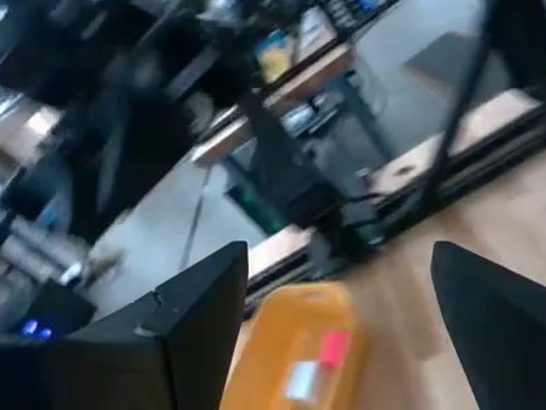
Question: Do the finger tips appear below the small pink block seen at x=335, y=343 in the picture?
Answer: Nope

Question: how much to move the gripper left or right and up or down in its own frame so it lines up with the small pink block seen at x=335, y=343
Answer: Right 0.7 inches and down 11.6 inches

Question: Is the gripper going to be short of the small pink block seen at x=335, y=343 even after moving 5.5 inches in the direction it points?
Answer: Yep

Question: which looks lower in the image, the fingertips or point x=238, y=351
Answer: Point x=238, y=351

